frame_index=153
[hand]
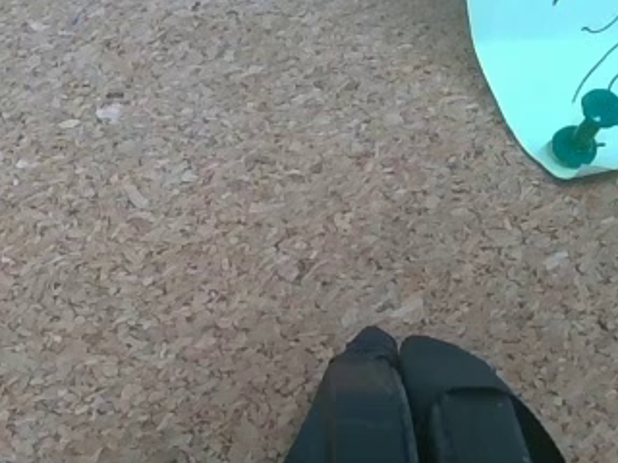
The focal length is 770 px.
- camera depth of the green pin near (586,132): 123 mm
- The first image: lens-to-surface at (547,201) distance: 123 mm
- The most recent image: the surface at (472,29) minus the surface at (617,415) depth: 41 mm
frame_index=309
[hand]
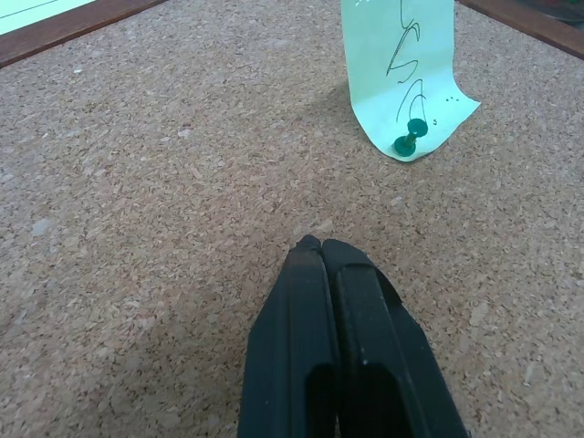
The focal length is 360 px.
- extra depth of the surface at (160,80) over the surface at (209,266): 40 mm
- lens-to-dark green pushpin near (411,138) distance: 121 mm
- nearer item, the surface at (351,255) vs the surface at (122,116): the surface at (351,255)
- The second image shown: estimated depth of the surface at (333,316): 65 mm
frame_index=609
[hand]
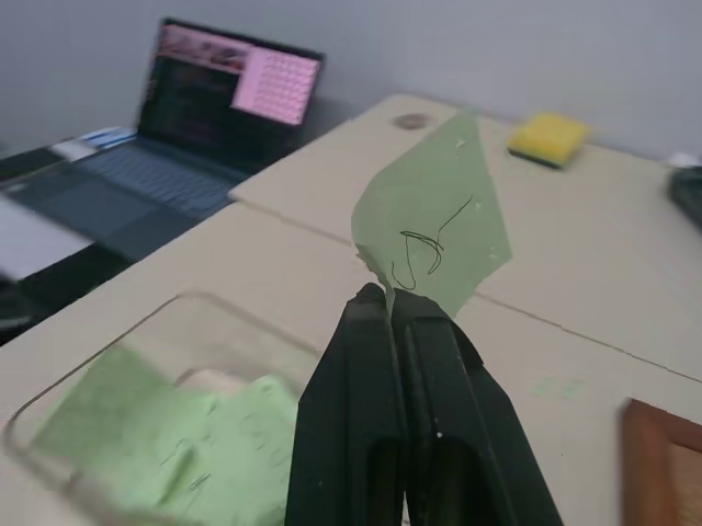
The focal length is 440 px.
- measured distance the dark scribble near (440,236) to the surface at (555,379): 196 mm
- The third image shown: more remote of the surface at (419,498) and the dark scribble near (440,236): the dark scribble near (440,236)
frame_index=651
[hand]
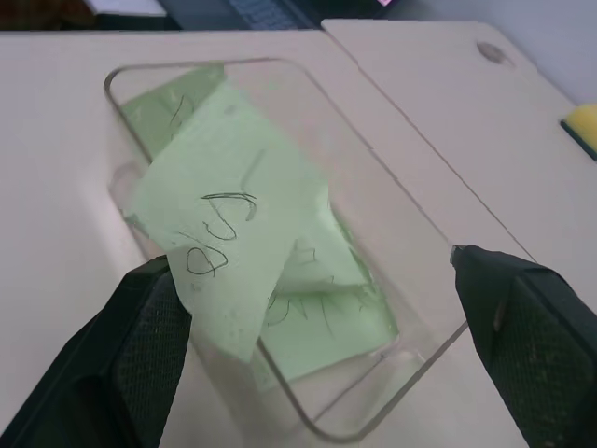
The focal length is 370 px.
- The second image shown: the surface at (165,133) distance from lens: 127 mm
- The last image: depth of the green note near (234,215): 102 mm
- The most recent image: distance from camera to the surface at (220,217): 100 mm
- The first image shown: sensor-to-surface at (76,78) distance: 136 mm
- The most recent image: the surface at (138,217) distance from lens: 93 mm
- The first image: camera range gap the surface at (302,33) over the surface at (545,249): 28 mm
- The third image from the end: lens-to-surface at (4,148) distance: 121 mm
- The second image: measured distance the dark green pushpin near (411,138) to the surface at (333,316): 79 mm
